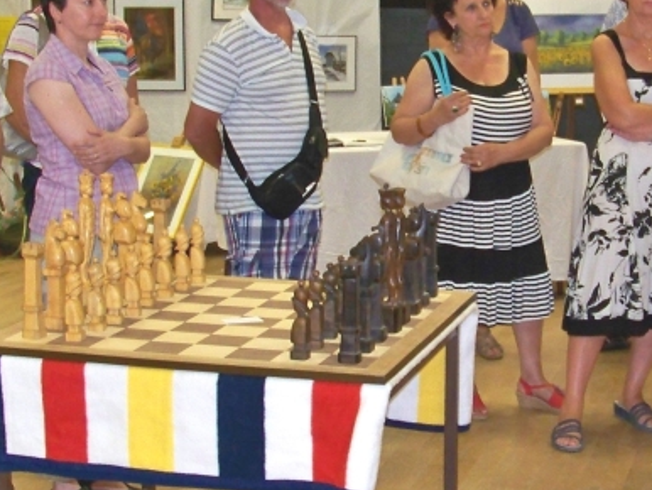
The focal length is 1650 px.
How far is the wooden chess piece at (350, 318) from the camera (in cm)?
346.4
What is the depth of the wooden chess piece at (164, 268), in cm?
396.6
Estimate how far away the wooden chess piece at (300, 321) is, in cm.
337.5
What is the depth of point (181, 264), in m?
4.04
